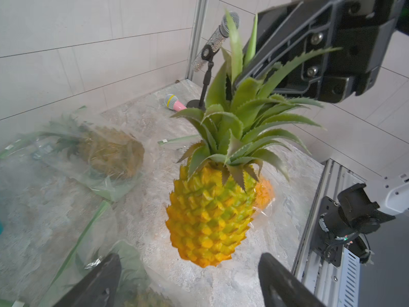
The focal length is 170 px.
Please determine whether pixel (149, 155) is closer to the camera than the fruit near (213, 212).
No.
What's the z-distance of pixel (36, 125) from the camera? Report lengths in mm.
444 millimetres.
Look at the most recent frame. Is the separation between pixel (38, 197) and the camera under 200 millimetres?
No.
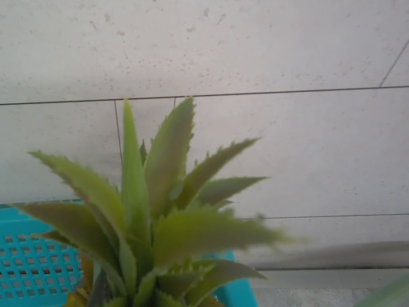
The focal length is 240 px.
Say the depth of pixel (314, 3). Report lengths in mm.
137 millimetres.
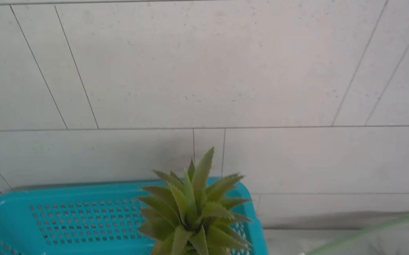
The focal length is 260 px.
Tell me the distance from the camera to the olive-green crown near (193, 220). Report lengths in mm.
232 millimetres.
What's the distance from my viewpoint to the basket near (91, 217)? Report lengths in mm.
359 millimetres.
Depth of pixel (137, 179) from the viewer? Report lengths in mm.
367 millimetres.
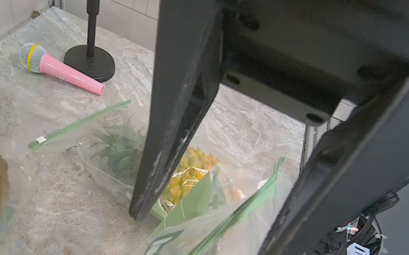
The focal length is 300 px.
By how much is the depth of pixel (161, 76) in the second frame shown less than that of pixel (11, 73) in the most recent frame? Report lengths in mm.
421 millimetres.
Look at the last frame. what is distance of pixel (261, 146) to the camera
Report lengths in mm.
670 millimetres.
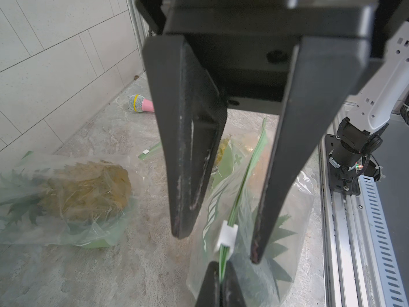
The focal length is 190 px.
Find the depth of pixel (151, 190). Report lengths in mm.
471 millimetres.
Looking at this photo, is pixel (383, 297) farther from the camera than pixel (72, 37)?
No.
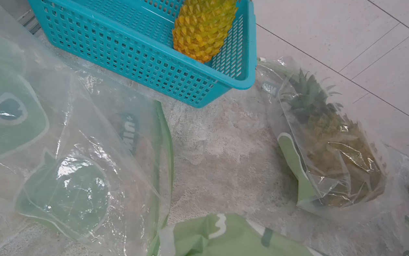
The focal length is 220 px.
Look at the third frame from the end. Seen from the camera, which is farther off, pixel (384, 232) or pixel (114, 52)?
Pixel (114, 52).
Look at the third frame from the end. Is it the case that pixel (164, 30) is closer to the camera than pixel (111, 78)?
Yes.
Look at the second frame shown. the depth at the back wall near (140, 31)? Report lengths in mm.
126 millimetres.
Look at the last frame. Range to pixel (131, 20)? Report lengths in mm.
431 millimetres.
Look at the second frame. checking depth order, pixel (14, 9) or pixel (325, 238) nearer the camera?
Pixel (14, 9).
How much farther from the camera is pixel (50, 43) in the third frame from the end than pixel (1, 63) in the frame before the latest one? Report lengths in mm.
230 millimetres.
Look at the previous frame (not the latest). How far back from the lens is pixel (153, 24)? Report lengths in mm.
89 millimetres.
